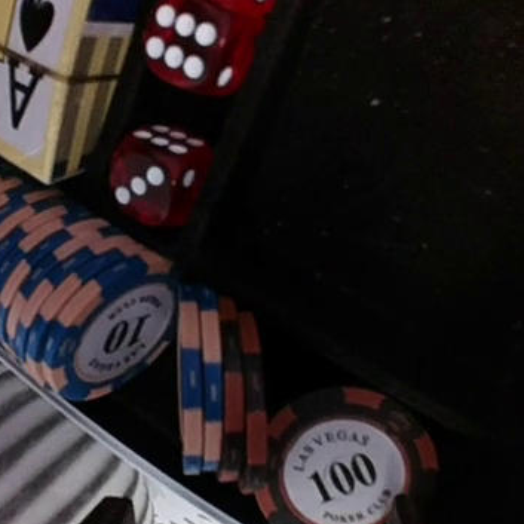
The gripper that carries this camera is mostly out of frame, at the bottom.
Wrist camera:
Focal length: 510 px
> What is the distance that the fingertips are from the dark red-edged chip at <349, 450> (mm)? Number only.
23
